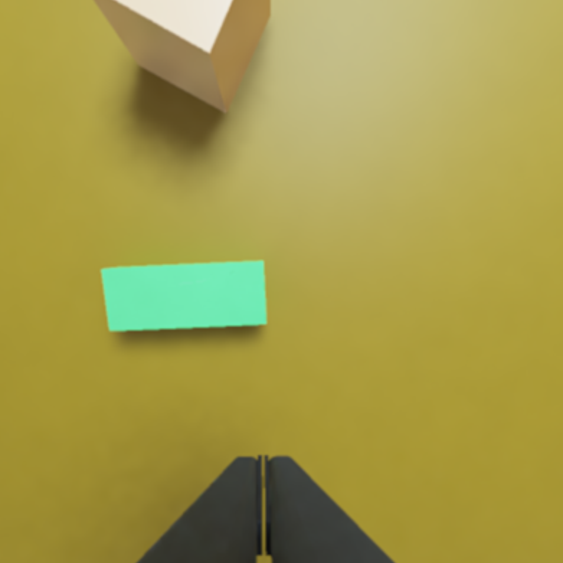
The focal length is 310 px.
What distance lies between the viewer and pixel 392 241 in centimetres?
19.3

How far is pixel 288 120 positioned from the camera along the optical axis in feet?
0.601

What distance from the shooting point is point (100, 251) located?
18.3 cm

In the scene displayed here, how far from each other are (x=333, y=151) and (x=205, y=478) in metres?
0.225

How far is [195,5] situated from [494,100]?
164 mm

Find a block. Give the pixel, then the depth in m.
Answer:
(185,295), 0.169 m

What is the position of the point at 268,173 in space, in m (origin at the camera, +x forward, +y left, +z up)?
(0.185, 0.009, 0.061)

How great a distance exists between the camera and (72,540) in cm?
20.0

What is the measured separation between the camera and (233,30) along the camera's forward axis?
140 millimetres

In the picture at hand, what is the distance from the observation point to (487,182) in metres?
0.192

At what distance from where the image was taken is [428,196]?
0.628 ft

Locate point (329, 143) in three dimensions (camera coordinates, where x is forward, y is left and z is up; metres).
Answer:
(0.185, -0.026, 0.078)

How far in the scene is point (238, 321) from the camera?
17.2 cm
